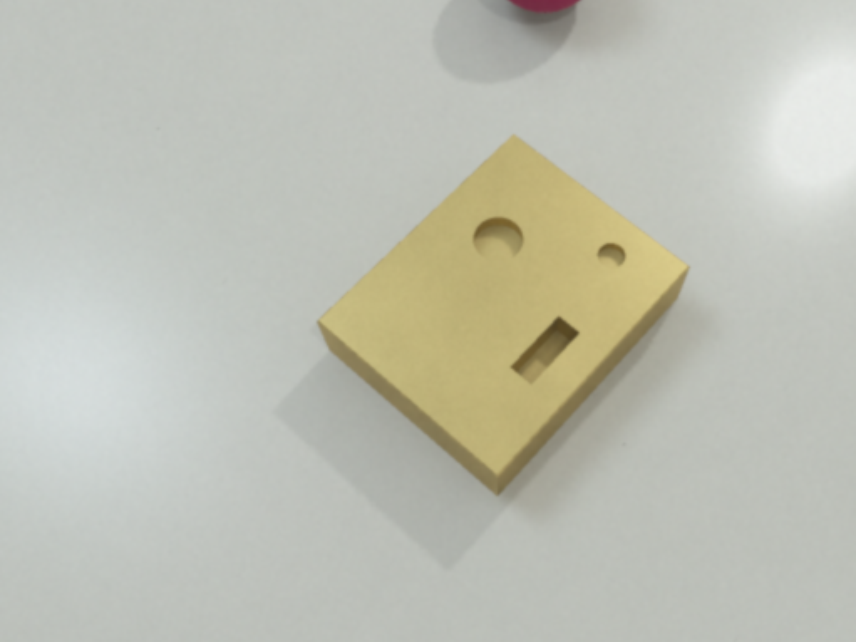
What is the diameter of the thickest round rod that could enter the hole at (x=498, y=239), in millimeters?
13

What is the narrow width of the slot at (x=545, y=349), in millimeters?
7

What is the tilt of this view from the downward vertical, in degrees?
24

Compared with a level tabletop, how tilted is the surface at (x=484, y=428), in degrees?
0

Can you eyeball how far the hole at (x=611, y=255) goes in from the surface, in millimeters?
3

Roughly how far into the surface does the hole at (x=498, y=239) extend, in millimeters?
4

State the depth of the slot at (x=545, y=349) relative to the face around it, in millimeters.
9

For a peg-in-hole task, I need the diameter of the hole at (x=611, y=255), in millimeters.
8

